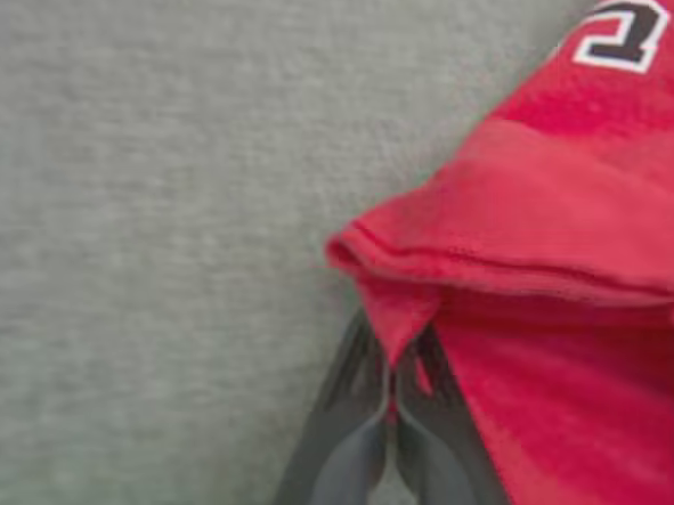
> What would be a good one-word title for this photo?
Gripping
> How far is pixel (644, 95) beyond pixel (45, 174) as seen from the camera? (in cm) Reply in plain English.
Close to 4.1 cm.
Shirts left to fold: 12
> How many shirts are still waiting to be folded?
There are 12 shirts left to fold.
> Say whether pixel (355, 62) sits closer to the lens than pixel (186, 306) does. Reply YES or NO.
NO
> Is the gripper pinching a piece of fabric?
Yes, the gripper has a bit of fabric pinched between its jaws.
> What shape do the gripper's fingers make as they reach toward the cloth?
They taper together into a narrow, pointed wedge.
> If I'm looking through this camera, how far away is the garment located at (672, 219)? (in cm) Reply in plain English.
Estimated at 10.0 cm.
